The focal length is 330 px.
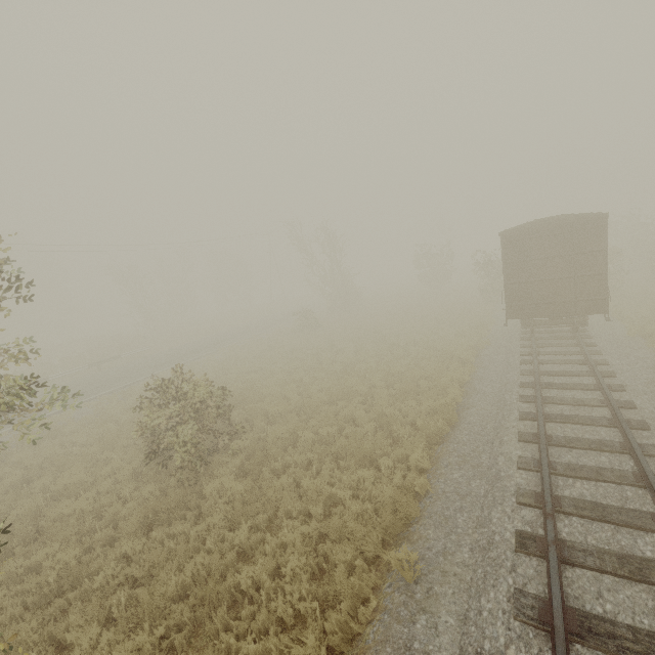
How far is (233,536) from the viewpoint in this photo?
6.84 metres

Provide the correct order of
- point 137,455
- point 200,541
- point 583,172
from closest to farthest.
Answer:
point 200,541, point 137,455, point 583,172

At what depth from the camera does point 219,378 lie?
17.7 metres

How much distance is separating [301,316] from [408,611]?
75.4 ft

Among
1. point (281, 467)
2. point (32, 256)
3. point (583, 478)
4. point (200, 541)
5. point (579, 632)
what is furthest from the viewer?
point (32, 256)

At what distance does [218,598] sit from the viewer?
586 centimetres

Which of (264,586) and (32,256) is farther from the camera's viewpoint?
(32,256)

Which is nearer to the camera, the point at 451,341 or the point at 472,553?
the point at 472,553

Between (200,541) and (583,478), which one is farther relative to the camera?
(200,541)

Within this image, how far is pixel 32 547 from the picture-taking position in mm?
7789

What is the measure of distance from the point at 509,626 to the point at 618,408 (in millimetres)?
6207

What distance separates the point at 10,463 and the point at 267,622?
12545 millimetres

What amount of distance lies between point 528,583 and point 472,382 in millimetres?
7729

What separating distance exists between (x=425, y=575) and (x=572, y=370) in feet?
28.8

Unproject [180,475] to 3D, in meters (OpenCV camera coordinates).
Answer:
(-3.96, 3.98, 8.82)

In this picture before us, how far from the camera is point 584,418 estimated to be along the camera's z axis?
7941 mm

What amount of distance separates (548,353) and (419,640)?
1122cm

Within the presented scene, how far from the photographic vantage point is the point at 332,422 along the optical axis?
35.1 ft

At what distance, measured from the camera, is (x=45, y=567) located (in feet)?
22.8

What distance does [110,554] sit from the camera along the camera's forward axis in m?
6.96

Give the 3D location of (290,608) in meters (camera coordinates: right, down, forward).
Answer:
(-0.57, 4.27, 4.98)
